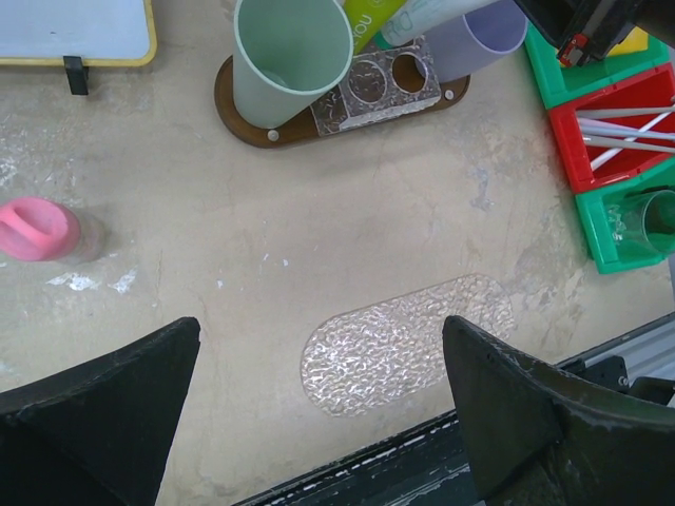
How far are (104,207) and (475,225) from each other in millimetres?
422

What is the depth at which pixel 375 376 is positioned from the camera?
0.479 m

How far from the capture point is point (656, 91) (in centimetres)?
57.0

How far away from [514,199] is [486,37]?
8.39 inches

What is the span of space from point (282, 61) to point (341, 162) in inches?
4.91

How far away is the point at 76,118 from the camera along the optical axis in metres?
0.374

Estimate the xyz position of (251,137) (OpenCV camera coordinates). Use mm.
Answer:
(-90, -118, 406)

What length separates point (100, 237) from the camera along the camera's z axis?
0.359 meters

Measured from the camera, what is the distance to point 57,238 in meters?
0.260

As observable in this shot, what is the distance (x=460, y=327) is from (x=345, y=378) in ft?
1.182

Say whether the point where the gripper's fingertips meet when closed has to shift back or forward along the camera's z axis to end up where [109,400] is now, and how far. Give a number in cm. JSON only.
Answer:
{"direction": "back", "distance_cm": 5.9}

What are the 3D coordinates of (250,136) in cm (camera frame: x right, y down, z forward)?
(-9.1, -11.9, 40.5)

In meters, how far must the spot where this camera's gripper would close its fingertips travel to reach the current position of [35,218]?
0.219

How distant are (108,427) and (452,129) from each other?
513mm

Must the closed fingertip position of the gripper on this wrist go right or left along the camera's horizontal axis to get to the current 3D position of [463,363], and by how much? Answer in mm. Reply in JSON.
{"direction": "right", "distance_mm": 44}

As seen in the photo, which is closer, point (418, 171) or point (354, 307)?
point (354, 307)

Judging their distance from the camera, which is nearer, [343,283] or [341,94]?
[341,94]

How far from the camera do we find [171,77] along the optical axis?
0.404 meters

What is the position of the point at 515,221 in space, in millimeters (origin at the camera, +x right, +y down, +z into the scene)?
(234, -47, 555)

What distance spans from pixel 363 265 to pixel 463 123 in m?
0.230

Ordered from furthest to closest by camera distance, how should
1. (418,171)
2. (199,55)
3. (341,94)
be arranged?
(418,171), (199,55), (341,94)

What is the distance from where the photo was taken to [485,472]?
0.105 meters

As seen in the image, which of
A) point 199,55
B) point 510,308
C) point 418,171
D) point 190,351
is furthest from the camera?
point 510,308

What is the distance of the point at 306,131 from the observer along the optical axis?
0.426 meters

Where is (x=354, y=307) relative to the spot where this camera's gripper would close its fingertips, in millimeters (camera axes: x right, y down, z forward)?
(22, 33, 322)

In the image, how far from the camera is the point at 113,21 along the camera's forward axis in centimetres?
34.8

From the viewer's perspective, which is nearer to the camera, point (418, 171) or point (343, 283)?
point (343, 283)
